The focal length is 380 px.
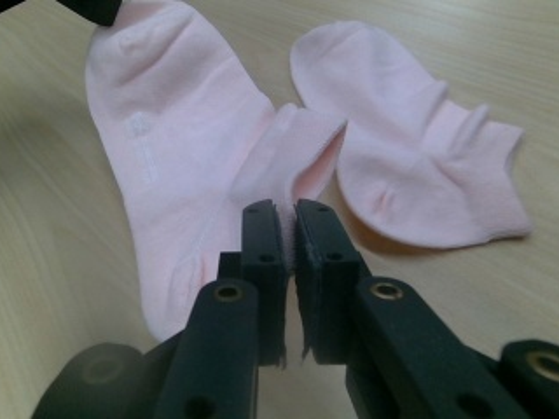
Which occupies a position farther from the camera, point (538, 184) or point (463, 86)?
point (463, 86)

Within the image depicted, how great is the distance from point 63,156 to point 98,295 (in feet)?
0.38

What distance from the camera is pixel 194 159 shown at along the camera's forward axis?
180 mm

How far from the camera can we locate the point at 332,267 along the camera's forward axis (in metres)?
0.08

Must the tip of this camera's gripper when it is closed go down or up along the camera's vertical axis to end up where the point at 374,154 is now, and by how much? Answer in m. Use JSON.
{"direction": "up", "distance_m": 0.034}

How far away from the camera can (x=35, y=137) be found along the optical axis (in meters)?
0.26

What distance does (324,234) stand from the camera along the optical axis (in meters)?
0.09

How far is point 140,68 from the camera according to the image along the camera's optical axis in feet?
0.63

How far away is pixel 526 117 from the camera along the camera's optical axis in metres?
0.20

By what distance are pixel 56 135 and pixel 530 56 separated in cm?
30.4

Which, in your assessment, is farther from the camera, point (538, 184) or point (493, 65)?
point (493, 65)

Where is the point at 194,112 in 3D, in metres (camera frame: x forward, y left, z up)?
(0.193, 0.044, 0.050)

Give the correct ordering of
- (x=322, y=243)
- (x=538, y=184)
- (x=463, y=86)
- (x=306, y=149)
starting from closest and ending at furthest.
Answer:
(x=322, y=243)
(x=306, y=149)
(x=538, y=184)
(x=463, y=86)

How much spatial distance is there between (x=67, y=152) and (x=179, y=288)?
6.51 inches

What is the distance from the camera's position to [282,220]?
10.8 centimetres

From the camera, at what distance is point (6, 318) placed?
169 mm

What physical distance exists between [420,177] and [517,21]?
15.0 cm

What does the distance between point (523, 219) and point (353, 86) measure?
4.74 inches

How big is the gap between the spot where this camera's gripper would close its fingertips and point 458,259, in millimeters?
85

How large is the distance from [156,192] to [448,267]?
0.13 m

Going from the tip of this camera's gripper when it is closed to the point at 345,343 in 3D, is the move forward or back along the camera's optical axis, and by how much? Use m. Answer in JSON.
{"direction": "back", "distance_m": 0.034}

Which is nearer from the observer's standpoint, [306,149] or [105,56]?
[306,149]

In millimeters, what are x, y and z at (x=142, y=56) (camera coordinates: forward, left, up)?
(189, 70, 78)

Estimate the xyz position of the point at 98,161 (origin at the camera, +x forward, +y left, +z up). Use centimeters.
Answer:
(22.9, 11.3, 3.0)

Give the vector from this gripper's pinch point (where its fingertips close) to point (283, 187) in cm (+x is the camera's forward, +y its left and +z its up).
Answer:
(0.4, 0.0, 1.3)

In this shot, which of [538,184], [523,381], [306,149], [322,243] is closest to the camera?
[523,381]

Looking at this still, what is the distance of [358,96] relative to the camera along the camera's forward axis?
0.749 ft
